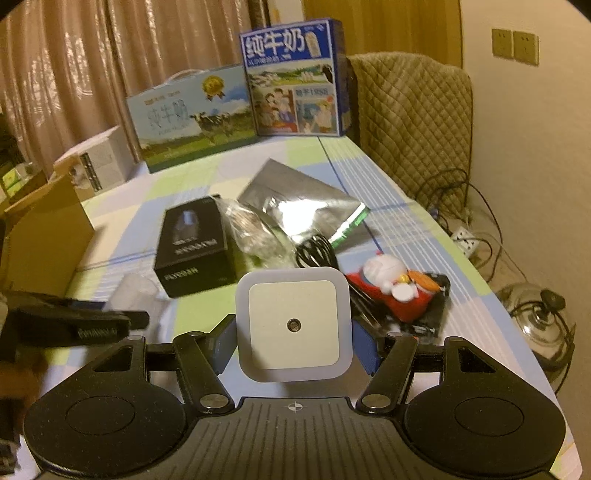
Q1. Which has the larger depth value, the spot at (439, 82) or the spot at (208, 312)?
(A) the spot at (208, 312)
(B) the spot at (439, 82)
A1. B

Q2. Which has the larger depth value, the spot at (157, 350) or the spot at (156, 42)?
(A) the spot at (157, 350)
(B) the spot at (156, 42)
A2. B

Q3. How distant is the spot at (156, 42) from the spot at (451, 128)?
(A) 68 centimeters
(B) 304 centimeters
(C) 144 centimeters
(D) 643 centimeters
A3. C

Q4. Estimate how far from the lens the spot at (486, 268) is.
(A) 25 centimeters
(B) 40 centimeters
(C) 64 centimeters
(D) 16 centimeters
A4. C

